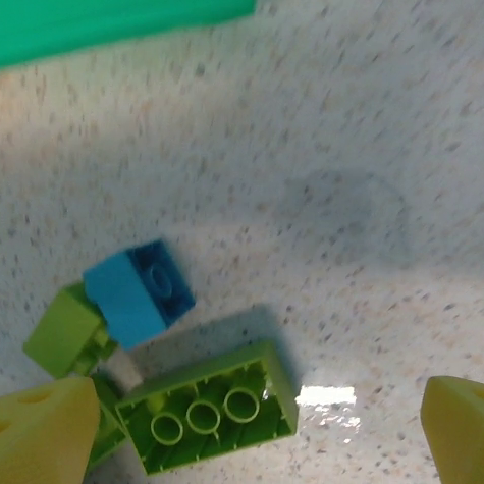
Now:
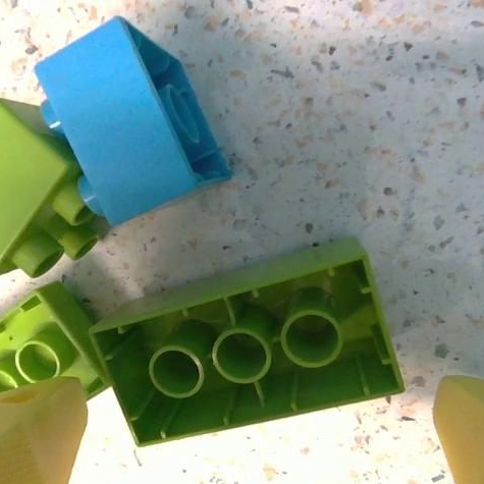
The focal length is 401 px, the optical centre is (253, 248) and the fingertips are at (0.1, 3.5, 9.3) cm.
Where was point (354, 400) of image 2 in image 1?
[268, 441]
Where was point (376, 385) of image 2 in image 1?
[281, 431]
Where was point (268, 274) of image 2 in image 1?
[214, 368]
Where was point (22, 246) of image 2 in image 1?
[78, 361]
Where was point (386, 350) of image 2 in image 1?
[281, 410]
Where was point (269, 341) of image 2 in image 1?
[219, 407]
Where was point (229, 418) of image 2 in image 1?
[199, 455]
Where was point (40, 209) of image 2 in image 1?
[87, 341]
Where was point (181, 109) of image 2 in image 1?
[160, 276]
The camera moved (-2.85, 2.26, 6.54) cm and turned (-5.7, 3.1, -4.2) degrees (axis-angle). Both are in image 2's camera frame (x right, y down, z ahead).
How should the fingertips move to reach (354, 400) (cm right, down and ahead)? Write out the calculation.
In image 1: (268, 441)
Lens distortion: small
Corrected for the turn = (268, 441) rotated by (5.7, -3.1, 4.2) degrees = (234, 394)
Shift in x = 234 − 354 = -120 px
Pixels from centre = 234 − 253 = -19 px
Depth = (focal length × move right − pixels from centre × move ahead) ÷ shift = (401 × (-2.85) − (-19) × 6.54) ÷ (-120) = (-1142.85 − (-124.26)) ÷ (-120) = -1018.59 ÷ (-120) = 8.5 cm
Right of the camera = (x − centre x) × depth ÷ focal length = (354 − 253) × 8.5 ÷ 401 = 2.1 cm
Down from the camera = (y − centre y) × depth ÷ focal length = (400 − 248) × 8.5 ÷ 401 = 3.2 cm
Offset = (right, down, depth) − fingertips = (2.1, 3.2, 8.5) − (0.1, 3.5, 9.3) = (2.0, -0.3, -0.8) cm
Would the fingertips close on that exact spot? maybe
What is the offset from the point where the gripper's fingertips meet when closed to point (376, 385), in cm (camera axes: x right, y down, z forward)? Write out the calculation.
In image 1: (281, 431)
Lens distortion: small
Corrected for the turn = (281, 431) rotated by (5.7, -3.1, 4.2) degrees = (247, 385)
Shift in x = 247 − 376 = -129 px
Pixels from centre = 247 − 253 = -6 px
Depth = (focal length × move right − pixels from centre × move ahead) ÷ shift = (401 × (-2.85) − (-6) × 6.54) ÷ (-129) = (-1142.85 − (-39.24)) ÷ (-129) = -1103.61 ÷ (-129) = 8.6 cm
Right of the camera = (x − centre x) × depth ÷ focal length = (376 − 253) × 8.6 ÷ 401 = 2.6 cm
Down from the camera = (y − centre y) × depth ÷ focal length = (385 − 248) × 8.6 ÷ 401 = 2.9 cm
Offset = (right, down, depth) − fingertips = (2.6, 2.9, 8.6) − (0.1, 3.5, 9.3) = (2.5, -0.6, -0.7) cm
Would the fingertips close on that exact spot? maybe
